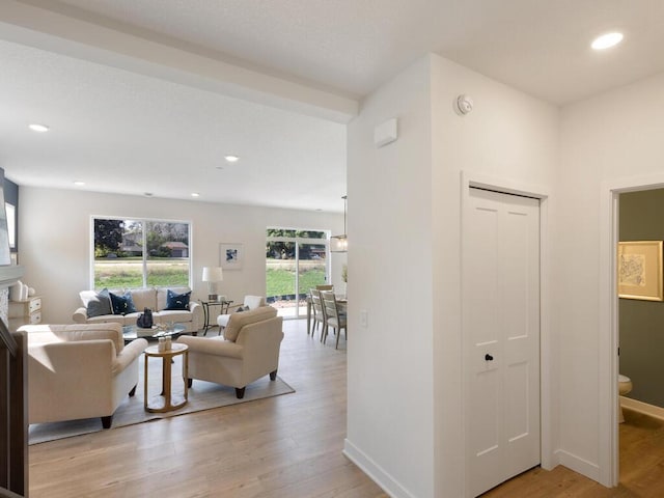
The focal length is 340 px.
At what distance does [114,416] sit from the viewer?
3303 mm

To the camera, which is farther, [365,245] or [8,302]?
[8,302]

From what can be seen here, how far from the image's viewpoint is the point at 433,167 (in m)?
1.95

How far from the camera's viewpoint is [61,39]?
165 centimetres

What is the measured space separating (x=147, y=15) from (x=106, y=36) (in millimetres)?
249

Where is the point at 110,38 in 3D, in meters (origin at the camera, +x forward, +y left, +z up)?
(1.74, 1.12, 1.07)

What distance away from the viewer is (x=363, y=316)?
99.0 inches

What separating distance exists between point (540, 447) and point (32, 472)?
367 centimetres

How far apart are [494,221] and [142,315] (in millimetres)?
4720

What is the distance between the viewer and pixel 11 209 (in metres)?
5.66

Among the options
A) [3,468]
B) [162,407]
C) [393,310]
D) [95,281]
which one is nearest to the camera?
[3,468]

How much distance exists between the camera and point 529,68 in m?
2.11

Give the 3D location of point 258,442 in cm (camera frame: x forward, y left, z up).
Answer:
(287, 61, -162)

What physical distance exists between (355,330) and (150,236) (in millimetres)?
6214

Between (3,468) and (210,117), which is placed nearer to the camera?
(3,468)

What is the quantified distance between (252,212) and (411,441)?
6.96 metres

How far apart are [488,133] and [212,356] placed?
11.5ft

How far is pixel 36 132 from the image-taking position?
11.4ft

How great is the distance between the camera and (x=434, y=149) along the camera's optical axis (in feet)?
6.44

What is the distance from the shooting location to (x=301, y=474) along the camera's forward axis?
2434mm

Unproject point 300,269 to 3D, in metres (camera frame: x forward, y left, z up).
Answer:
(9.00, 0.83, -0.53)

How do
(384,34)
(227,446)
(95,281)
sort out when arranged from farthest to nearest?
(95,281)
(227,446)
(384,34)

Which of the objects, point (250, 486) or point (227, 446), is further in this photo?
point (227, 446)
